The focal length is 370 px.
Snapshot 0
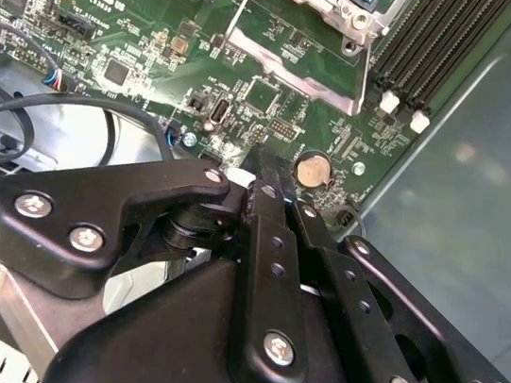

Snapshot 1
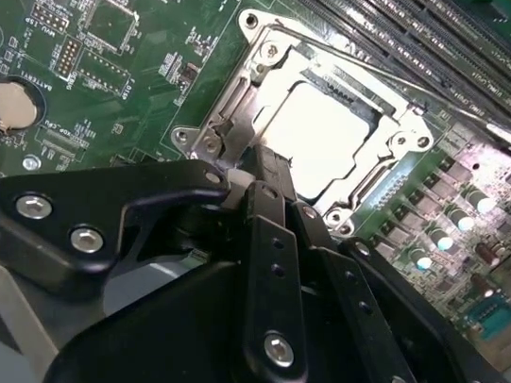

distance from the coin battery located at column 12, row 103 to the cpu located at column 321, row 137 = 13.0 cm
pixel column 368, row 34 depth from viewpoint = 14.9 cm
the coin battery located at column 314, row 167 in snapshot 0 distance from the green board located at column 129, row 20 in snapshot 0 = 12.8 cm
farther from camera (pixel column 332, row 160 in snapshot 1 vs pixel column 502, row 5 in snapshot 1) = Pixel column 332, row 160 in snapshot 1
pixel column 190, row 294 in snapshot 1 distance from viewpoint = 7.5 cm
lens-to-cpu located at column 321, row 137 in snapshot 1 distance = 16.2 cm
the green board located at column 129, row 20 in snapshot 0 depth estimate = 18.8 cm
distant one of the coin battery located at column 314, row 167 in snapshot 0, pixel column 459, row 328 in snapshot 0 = The coin battery located at column 314, row 167 in snapshot 0
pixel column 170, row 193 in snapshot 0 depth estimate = 9.6 cm
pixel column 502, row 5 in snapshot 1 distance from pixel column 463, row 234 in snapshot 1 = 11.8 cm
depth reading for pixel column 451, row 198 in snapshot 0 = 17.6 cm
